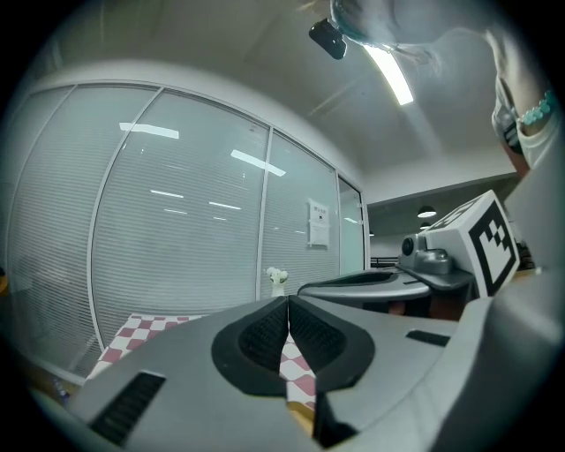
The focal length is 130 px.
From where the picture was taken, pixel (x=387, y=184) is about 2.08 m away.
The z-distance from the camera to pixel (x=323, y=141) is 1.72 m.
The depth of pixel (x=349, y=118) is 1.78 m.
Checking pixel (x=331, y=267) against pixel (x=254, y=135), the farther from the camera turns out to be pixel (x=331, y=267).
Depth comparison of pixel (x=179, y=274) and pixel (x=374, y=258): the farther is pixel (x=374, y=258).
